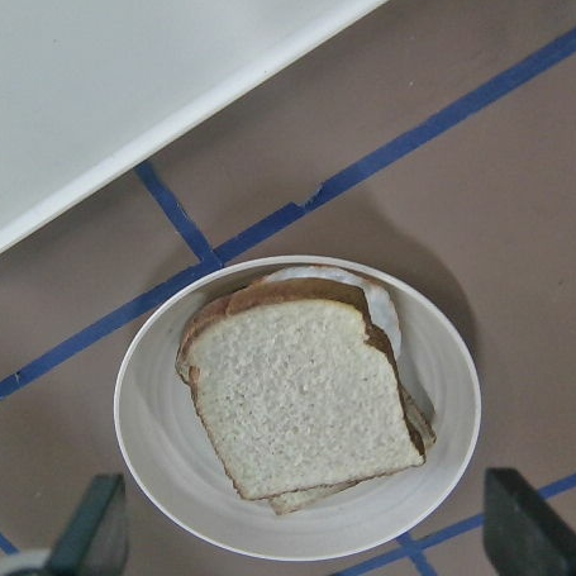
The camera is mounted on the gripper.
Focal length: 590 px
(1) The plate @ column 169, row 455 doesn't move. Which direction in the frame, up or down, does the bread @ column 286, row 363 have to travel to reach it?
Solution: down
(2) Is the bread slimmer than 0.2 metres?
Solution: Yep
(3) With the bread as the goal, is the required motion of the plate @ column 169, row 455 to the left or to the right in the image?
Solution: right
